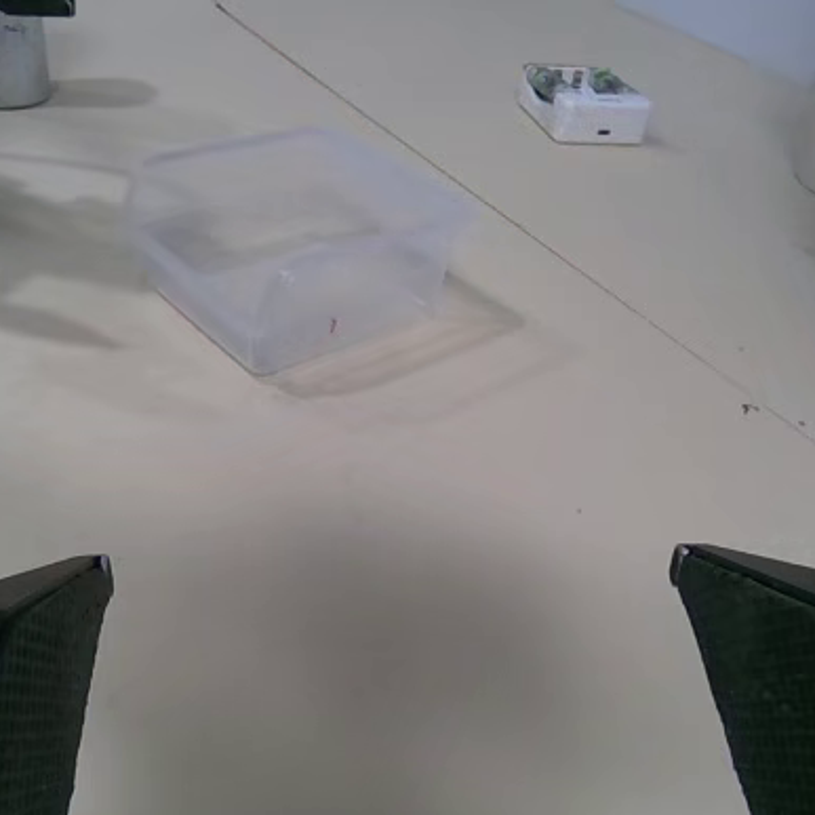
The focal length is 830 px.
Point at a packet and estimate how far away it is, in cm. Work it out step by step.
Position in the image: (582, 102)
Edge pixels: (520, 102), (649, 109)
Size in pixels = sqrt((649 - 520)^2 + (109 - 102)^2) = 129 px
Real size ≈ 7.7 cm
Distance from the camera = focal length * real size / size in pixels = 830 * 7.7 / 129 = 49.5 cm
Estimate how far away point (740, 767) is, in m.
0.09
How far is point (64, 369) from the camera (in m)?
0.29
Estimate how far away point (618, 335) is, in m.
0.34
